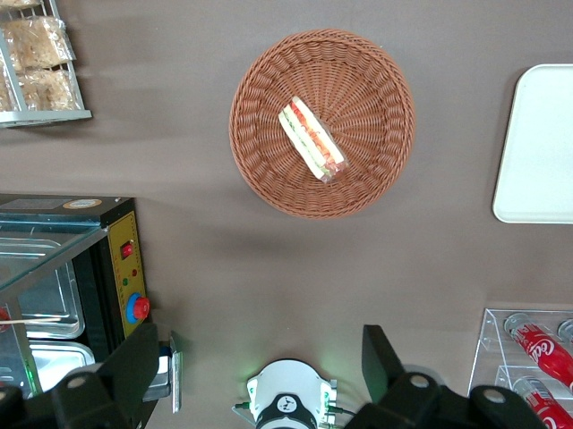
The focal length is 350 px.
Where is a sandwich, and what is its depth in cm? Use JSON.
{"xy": [311, 138], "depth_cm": 52.1}
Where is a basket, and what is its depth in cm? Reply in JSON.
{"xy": [269, 80], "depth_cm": 56.6}
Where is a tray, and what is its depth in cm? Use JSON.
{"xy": [542, 144], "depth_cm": 58.8}
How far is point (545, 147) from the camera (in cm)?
58.9
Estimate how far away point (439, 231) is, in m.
0.653
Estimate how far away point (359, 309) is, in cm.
71.8
